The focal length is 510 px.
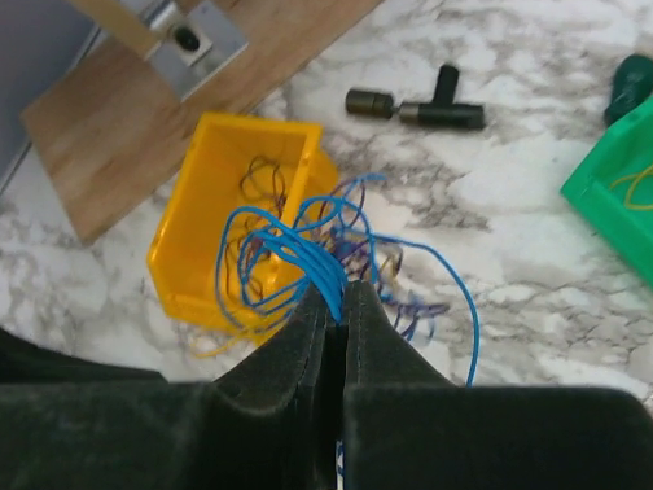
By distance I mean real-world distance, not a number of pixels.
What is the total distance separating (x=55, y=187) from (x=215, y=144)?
9.16 inches

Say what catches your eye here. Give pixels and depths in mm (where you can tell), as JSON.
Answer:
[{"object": "cables", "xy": [286, 254]}, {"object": "yellow bin", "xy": [183, 263], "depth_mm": 456}]

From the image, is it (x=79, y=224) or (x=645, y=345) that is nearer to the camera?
(x=645, y=345)

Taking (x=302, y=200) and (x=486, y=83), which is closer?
(x=302, y=200)

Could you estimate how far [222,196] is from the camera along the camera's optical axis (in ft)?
1.599

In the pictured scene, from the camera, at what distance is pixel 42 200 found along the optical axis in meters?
0.600

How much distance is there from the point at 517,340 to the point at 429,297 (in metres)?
0.077

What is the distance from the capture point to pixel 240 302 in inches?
18.57

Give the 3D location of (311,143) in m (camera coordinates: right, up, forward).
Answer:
(-0.012, 0.082, 0.407)

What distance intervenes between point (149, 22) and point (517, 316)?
1.462ft

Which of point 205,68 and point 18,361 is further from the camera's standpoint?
point 205,68

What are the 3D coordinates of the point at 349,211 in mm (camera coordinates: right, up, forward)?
(21, 30, 465)

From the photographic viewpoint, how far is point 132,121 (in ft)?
1.877

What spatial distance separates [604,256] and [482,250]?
93mm

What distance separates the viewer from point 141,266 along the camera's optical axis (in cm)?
52.6

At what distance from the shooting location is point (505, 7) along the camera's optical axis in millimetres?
474

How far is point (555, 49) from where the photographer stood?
0.444m

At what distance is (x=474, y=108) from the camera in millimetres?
425
